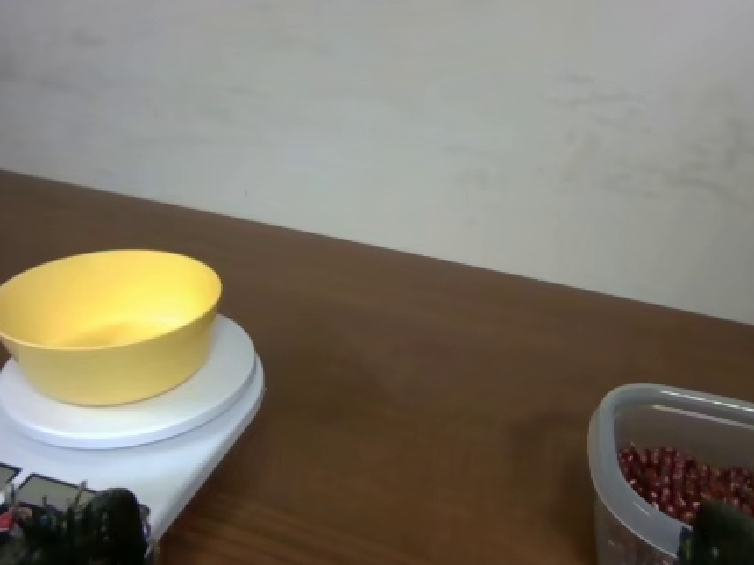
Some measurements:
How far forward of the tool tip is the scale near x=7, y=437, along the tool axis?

17.2 centimeters.

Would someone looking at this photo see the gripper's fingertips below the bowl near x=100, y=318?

Yes.

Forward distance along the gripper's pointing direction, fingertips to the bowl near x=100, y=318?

26.1 centimeters.

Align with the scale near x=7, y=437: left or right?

Left.

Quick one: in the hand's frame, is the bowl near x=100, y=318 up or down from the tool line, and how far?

Down 8.4 centimeters.

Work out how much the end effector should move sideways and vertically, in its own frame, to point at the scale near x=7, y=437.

Left 22.1 centimeters; down 11.3 centimeters.

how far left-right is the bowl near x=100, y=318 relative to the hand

Left 21.0 centimeters.

